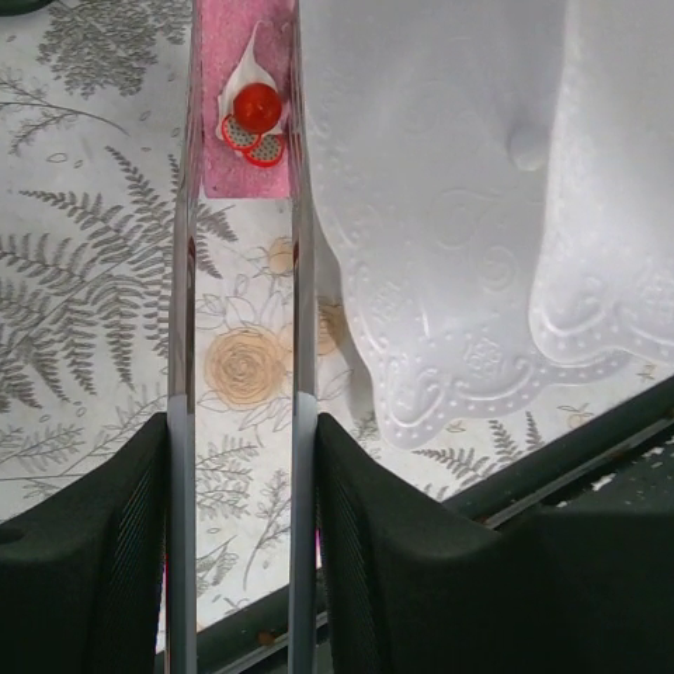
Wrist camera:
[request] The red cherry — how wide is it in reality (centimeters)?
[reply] 1.2 centimetres.
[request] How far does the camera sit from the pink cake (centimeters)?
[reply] 16.3 centimetres.
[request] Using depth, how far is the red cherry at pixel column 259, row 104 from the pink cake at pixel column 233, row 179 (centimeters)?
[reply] 2.3 centimetres.
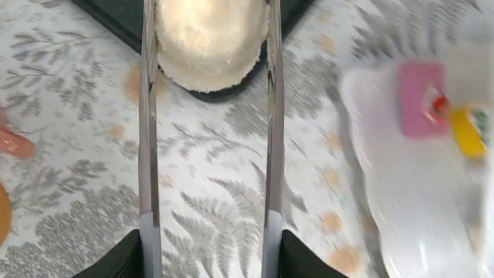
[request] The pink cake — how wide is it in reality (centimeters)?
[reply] 4.0 centimetres.
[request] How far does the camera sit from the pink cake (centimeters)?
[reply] 39.1 centimetres.
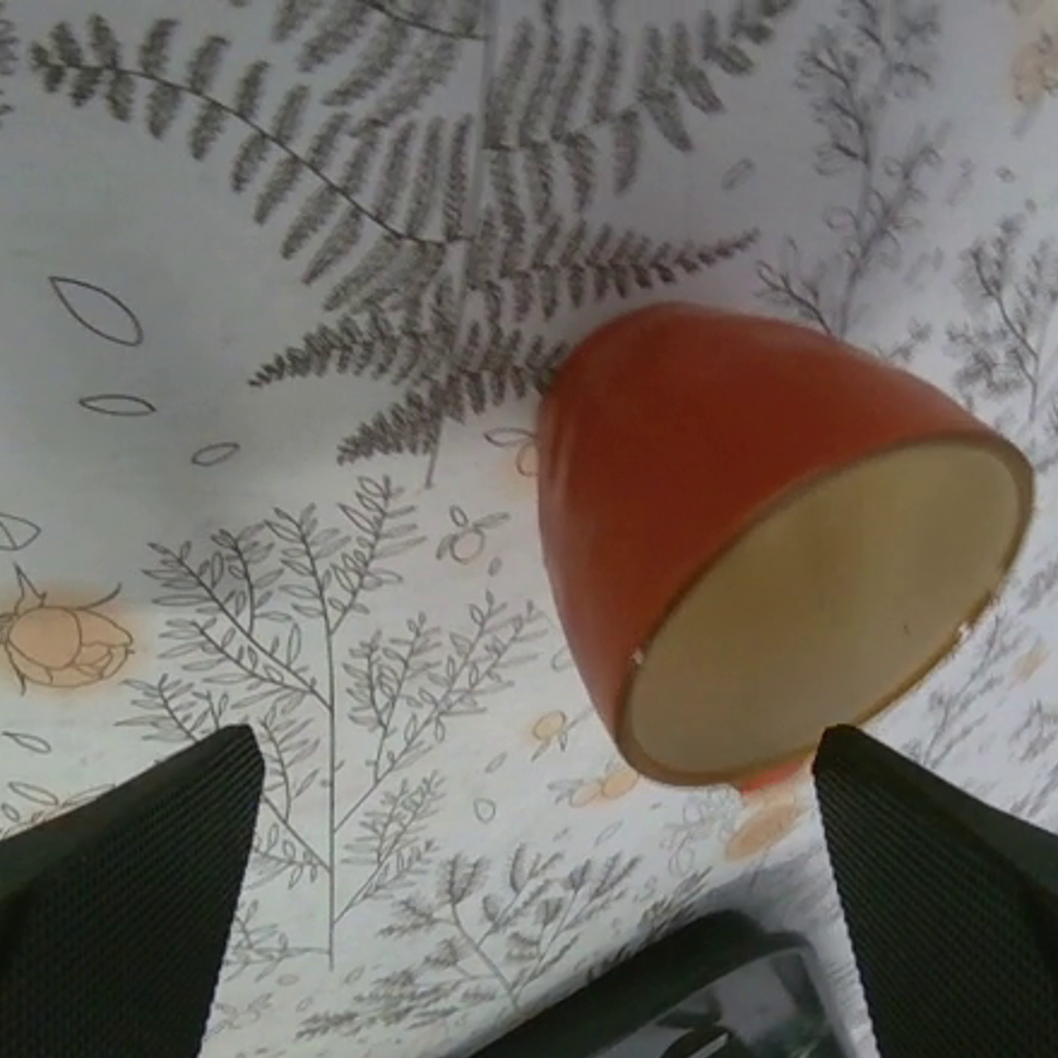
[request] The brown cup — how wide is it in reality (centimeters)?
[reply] 6.8 centimetres.
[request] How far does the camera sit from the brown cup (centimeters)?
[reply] 11.5 centimetres.
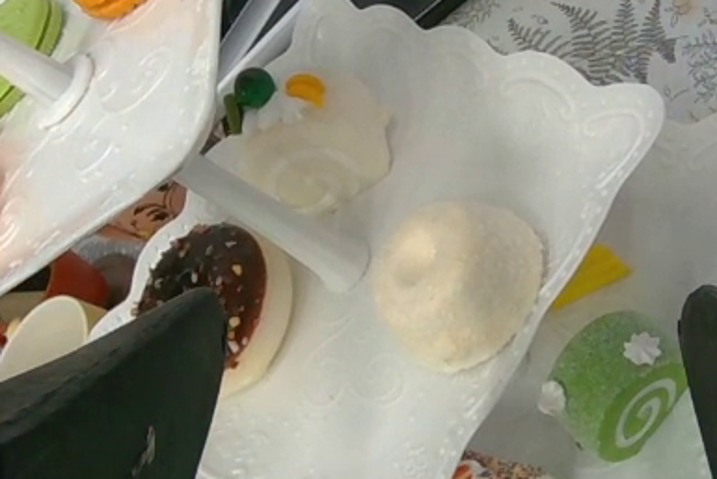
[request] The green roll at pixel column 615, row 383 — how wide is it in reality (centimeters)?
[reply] 5.4 centimetres.
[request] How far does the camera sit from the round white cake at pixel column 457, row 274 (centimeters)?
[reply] 23.6 centimetres.
